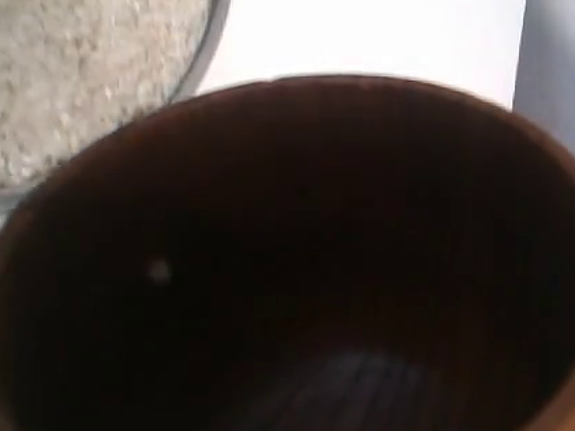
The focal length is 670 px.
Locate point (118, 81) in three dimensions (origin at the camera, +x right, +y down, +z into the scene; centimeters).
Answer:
(-6.0, -4.8, 24.3)

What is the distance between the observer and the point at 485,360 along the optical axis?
0.122 m

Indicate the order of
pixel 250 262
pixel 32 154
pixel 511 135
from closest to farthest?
pixel 511 135, pixel 250 262, pixel 32 154

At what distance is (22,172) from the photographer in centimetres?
22.0

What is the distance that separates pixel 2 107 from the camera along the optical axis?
216 mm

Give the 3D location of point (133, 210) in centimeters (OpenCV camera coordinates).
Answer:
(-2.5, -0.1, 11.0)

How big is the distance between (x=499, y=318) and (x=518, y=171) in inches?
1.18

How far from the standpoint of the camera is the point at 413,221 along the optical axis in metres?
0.121

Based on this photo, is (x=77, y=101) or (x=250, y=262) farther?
(x=77, y=101)

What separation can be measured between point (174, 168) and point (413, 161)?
4.0 cm

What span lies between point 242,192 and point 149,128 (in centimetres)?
2.1

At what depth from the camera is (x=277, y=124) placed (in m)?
0.115

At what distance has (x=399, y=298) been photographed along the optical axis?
0.426 feet

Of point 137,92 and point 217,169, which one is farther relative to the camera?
point 137,92

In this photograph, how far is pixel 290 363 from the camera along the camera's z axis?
0.134 m

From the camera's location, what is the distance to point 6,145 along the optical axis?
0.711ft

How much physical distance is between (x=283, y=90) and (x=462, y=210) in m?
0.036
